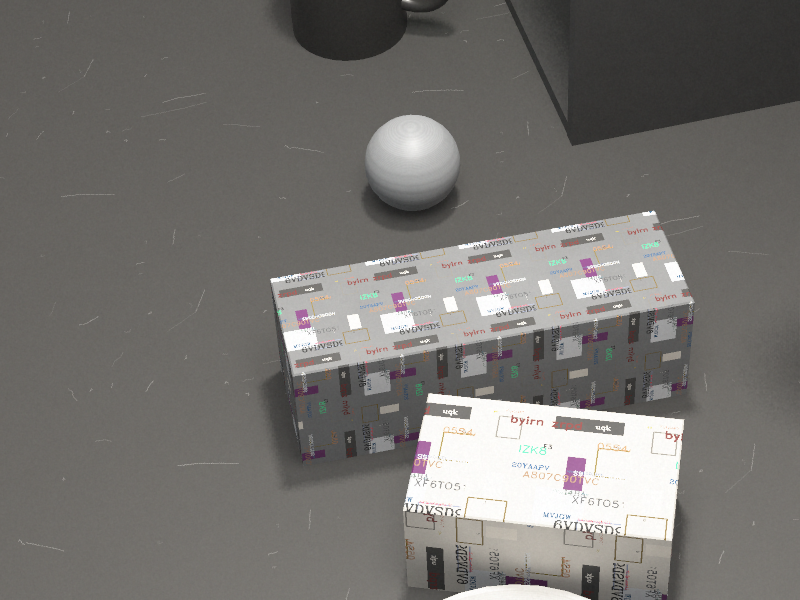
[request] I'd like to know how much farther the surface at x=175, y=259 is than the box at x=542, y=499 from where the camera is.
[reply] 0.215 m.
[request] In this photo, does the ball at x=412, y=162 lie less than 1.7 m from the point the shot was taken from?
[reply] Yes.
[request] Is the surface at x=686, y=10 less than 0.56 m away from where the picture was taken?
[reply] No.
